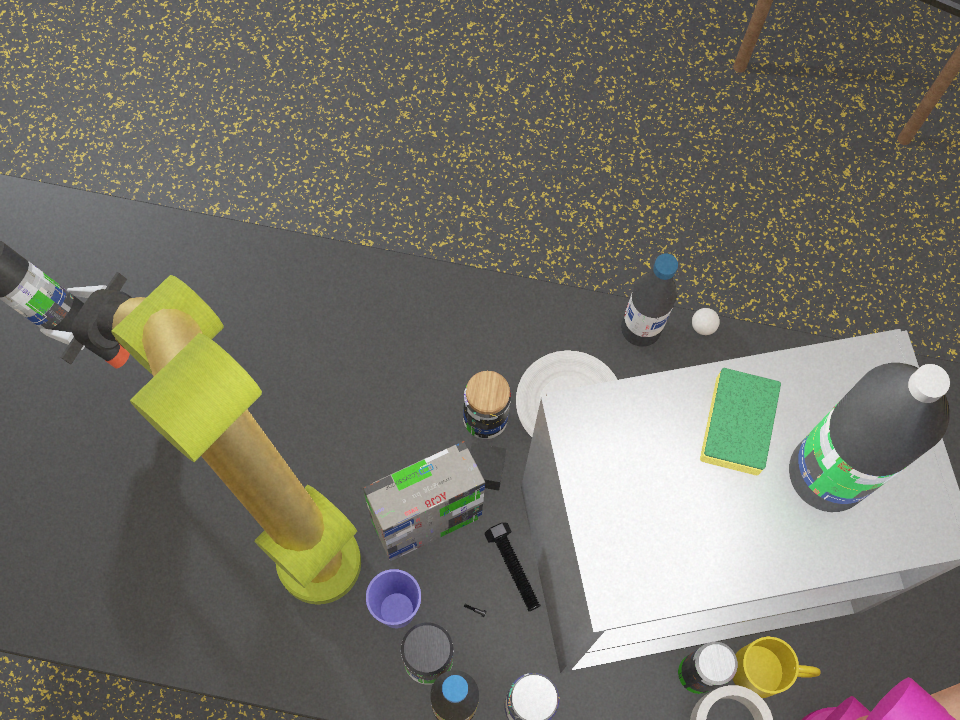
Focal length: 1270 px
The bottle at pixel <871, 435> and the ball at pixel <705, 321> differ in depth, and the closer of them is the bottle.
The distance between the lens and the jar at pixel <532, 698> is 5.1 ft.
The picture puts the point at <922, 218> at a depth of 8.7 ft.
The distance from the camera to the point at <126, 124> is 8.8 ft.
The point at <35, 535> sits 5.8 ft from the camera.
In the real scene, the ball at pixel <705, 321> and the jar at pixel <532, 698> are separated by 2.0 ft, point to point.
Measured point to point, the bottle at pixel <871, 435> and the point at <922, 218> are 5.4 ft apart.
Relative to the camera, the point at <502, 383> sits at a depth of 5.6 ft.
